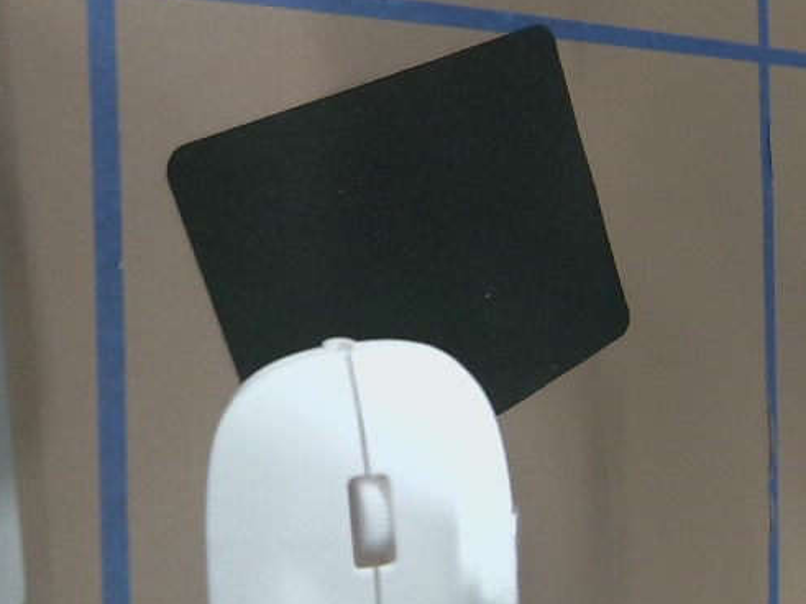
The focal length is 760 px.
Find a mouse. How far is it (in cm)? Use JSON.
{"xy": [361, 512], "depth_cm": 13.7}
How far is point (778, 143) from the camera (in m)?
0.465
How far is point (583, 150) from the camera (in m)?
0.385
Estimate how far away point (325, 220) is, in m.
0.315
